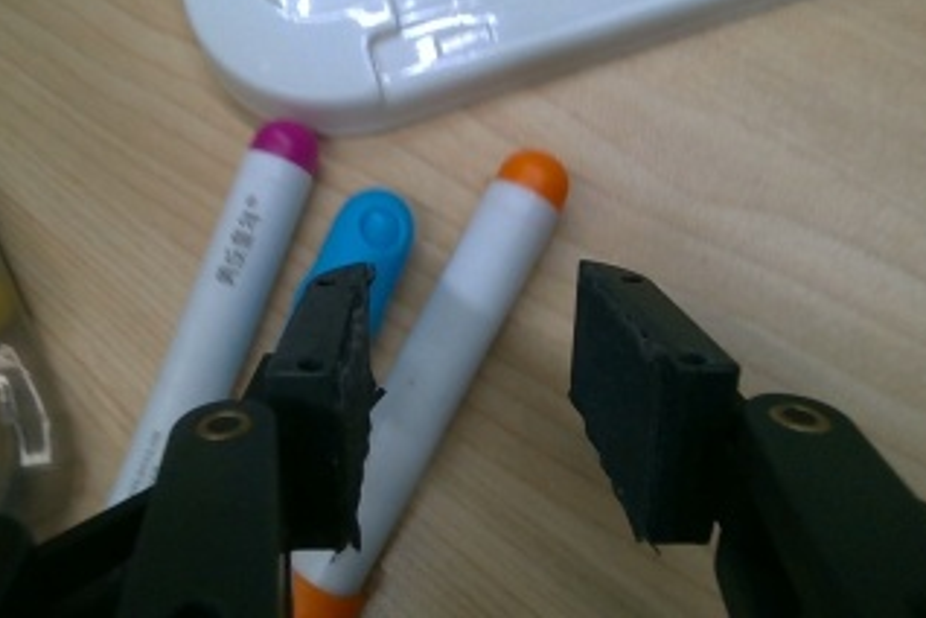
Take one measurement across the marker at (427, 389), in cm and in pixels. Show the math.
Actual size ≈ 1.3 cm
Edge pixels: (392, 371), (457, 404)
Size in the image = √((457 − 392)² + (404 − 371)²) = 73 px
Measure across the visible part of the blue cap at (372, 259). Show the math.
Actual size ≈ 1.5 cm
Edge pixels: (328, 240), (400, 271)
Size in the image = √((400 − 328)² + (271 − 240)²) = 78 px
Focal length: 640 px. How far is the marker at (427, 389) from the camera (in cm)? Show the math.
Distance from the camera = focal length × actual size / size in the image = 640 × 1.3 / 73 = 11.4 cm
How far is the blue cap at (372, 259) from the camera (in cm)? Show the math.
Distance from the camera = focal length × actual size / size in the image = 640 × 1.5 / 78 = 12.3 cm
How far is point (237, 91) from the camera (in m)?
0.142
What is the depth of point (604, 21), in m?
0.131
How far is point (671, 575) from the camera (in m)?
0.116
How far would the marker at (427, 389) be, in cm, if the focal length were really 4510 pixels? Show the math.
Distance from the camera = focal length × actual size / size in the image = 4510 × 1.3 / 73 = 80.3 cm
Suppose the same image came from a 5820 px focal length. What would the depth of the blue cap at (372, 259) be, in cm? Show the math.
Distance from the camera = focal length × actual size / size in the image = 5820 × 1.5 / 78 = 111.9 cm
